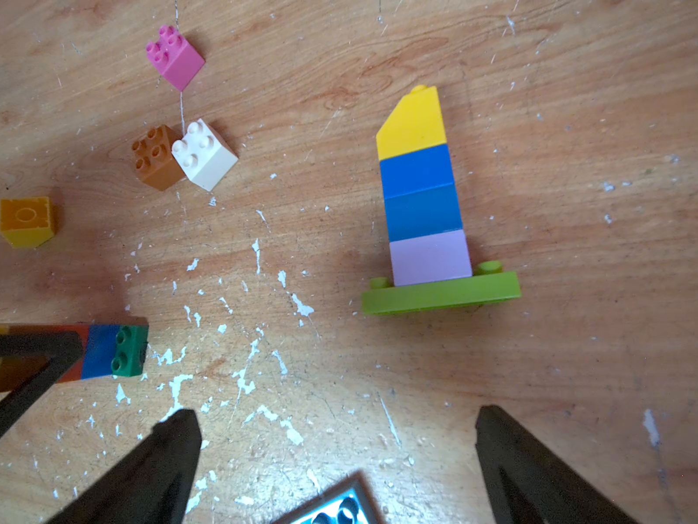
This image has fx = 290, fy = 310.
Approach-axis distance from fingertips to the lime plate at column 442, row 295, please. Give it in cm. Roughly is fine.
The lime plate at column 442, row 295: 4 centimetres.
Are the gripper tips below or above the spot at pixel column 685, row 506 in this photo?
The gripper tips appear above the spot at pixel column 685, row 506 in the photo.
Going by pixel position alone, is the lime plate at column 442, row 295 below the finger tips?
Nope.
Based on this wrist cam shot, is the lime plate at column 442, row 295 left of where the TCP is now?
Nope.
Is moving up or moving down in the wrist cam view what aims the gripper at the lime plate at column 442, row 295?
Head up to aim at the lime plate at column 442, row 295.
